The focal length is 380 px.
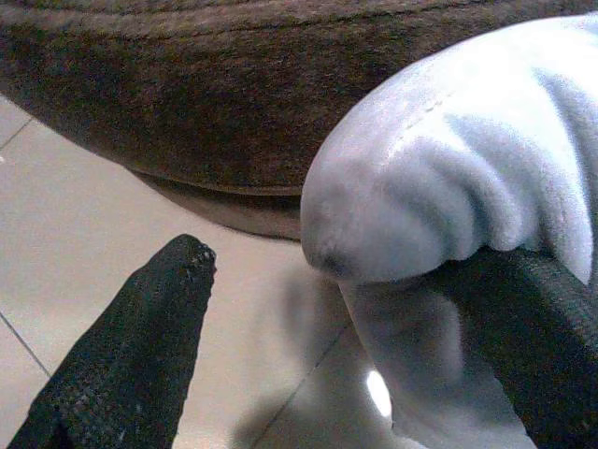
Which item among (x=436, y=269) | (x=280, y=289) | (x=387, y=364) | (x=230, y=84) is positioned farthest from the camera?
(x=280, y=289)

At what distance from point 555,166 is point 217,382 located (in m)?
0.421

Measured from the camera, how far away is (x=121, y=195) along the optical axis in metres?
0.510

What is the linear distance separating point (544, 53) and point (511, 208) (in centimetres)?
3.2

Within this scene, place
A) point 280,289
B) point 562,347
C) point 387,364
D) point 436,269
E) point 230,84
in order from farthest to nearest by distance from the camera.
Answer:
point 280,289, point 230,84, point 387,364, point 436,269, point 562,347

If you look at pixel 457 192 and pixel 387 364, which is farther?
pixel 387 364

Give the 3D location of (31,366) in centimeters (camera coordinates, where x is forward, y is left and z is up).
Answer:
(46.2, 33.1, -17.6)

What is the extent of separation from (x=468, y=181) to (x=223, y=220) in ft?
1.280

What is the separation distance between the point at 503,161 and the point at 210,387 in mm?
423

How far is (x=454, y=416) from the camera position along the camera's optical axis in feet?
0.385

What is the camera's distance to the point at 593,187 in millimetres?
73

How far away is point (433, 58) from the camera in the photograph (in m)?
0.083

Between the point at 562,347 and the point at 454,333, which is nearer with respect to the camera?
the point at 562,347

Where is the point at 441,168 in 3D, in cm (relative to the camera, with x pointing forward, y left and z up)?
(7.2, -2.7, 1.0)

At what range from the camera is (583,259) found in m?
0.077

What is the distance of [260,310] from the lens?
0.439m

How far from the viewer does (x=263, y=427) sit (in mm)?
406

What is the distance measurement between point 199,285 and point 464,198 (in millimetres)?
62

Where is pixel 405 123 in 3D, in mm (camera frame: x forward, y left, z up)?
(72, -20, 19)

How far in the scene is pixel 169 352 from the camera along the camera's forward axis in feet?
0.243

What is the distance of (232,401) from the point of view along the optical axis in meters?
0.414

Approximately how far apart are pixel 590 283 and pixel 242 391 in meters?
0.398

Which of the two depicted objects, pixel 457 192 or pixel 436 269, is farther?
pixel 436 269
